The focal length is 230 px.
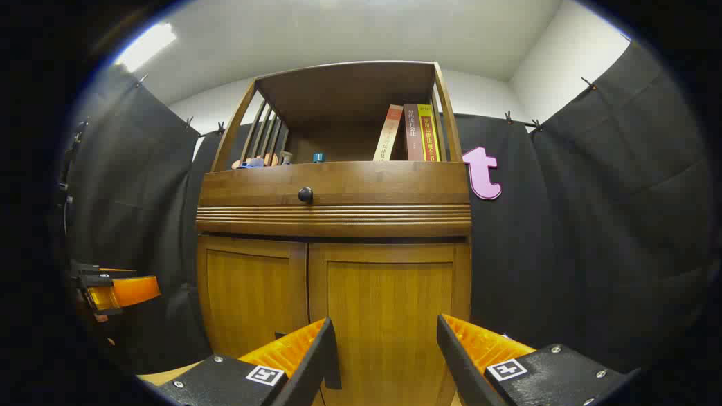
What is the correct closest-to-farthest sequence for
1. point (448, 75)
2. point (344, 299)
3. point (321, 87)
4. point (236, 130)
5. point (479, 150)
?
point (344, 299)
point (236, 130)
point (321, 87)
point (479, 150)
point (448, 75)

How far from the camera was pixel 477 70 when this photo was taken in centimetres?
179.5

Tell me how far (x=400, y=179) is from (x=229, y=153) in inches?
17.81

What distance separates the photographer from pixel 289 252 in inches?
14.63

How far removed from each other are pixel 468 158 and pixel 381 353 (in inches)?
37.58

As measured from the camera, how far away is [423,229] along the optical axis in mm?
342

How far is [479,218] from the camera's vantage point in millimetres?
855

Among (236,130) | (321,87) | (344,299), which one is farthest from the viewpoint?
(321,87)

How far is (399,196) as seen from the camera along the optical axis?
0.365 metres

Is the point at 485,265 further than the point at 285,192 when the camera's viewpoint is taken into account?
Yes

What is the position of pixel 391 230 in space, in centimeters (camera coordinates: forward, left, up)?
(34.6, -4.8, -5.0)

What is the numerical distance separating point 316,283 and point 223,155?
427 mm

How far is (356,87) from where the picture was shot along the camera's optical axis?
2.208 feet

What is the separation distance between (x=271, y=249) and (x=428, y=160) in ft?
1.452

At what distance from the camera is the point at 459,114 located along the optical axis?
104.7 cm

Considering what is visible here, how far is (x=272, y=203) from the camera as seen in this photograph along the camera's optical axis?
385mm

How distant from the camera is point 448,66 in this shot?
6.081 feet

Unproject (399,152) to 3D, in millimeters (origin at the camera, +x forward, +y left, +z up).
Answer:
(616, -109, 166)

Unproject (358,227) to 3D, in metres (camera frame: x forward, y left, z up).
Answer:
(0.351, 0.003, -0.044)

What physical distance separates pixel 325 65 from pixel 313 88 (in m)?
0.121

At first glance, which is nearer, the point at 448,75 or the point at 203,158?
the point at 203,158

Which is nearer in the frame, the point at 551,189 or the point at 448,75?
the point at 551,189

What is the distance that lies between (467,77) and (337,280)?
2.542m
